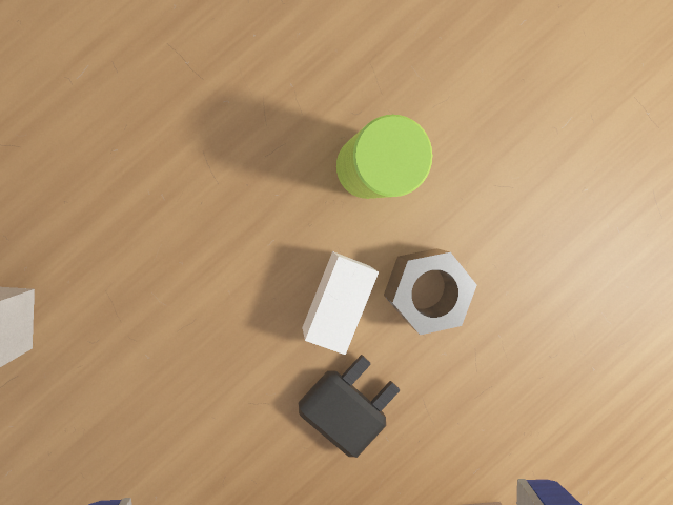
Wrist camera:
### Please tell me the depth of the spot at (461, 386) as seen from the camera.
26.3 cm, roughly.

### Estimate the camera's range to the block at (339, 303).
Roughly 22.5 cm.

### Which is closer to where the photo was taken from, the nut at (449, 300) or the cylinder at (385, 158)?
The cylinder is closer.

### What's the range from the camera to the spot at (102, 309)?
It's 23.4 cm away.

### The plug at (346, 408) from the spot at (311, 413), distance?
I'd say 1.8 cm.

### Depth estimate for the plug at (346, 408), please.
Depth: 24.1 cm.

